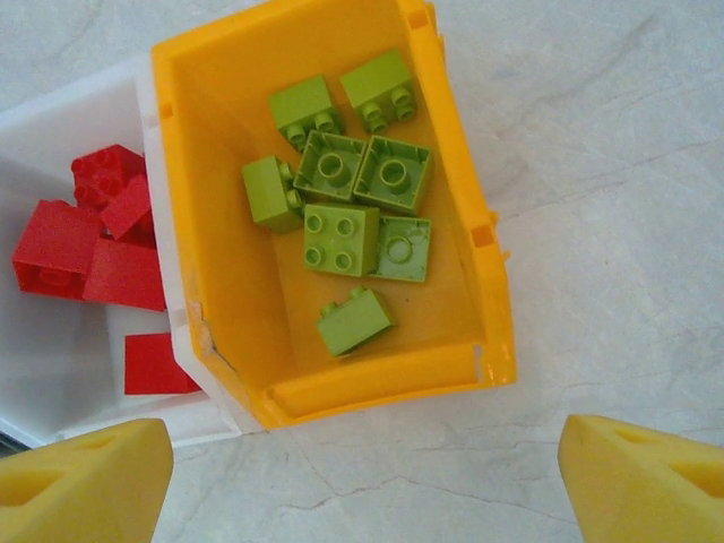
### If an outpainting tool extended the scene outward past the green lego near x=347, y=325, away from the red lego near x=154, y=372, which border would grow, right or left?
right

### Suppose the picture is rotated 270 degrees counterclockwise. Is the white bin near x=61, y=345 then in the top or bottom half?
top

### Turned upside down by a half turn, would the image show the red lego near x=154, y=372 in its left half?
no

